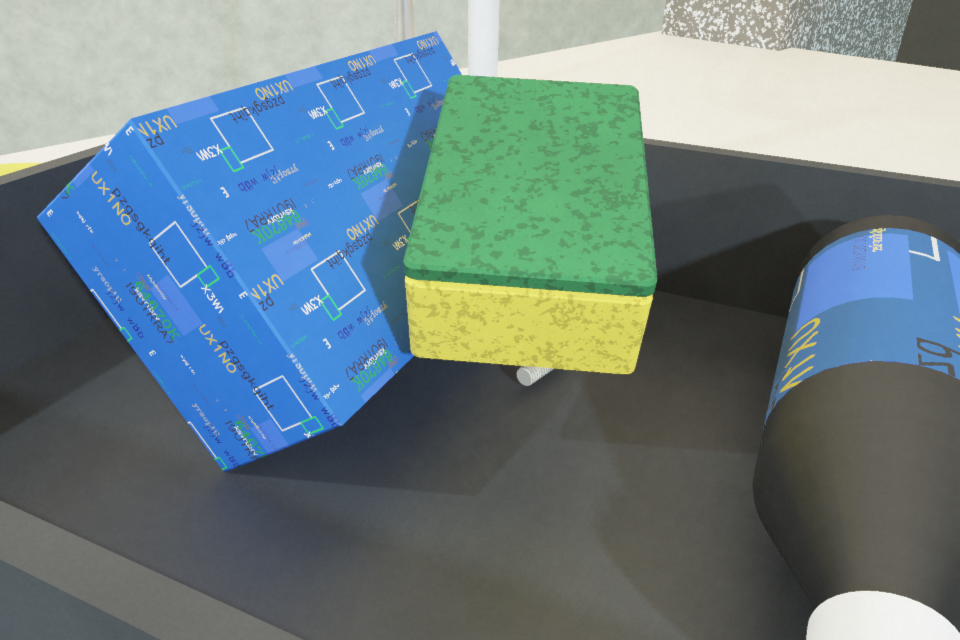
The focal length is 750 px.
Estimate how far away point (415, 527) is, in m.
0.230
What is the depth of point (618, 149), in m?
0.244
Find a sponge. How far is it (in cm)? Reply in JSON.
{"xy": [533, 227], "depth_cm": 21.6}
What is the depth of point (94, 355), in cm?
31.1
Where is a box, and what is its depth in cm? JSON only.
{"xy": [264, 242], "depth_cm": 21.5}
